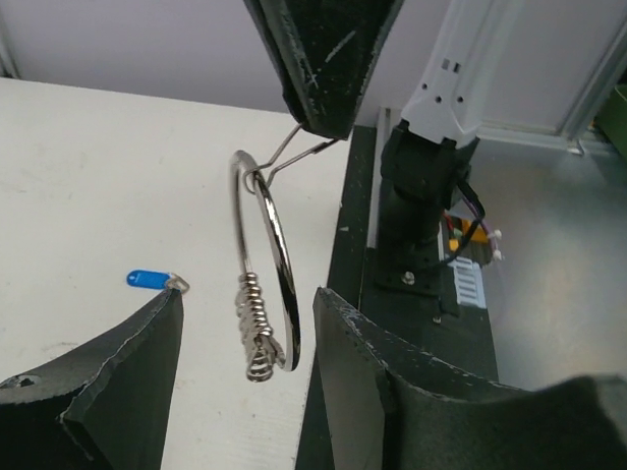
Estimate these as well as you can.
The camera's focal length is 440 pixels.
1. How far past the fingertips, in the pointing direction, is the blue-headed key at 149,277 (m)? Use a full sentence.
Looking down the gripper's axis, the fingertips are behind the blue-headed key at 149,277 by 0.196 metres.
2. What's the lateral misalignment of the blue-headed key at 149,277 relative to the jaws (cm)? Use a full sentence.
To be in line with the blue-headed key at 149,277, the fingertips should slide 11.4 centimetres left.
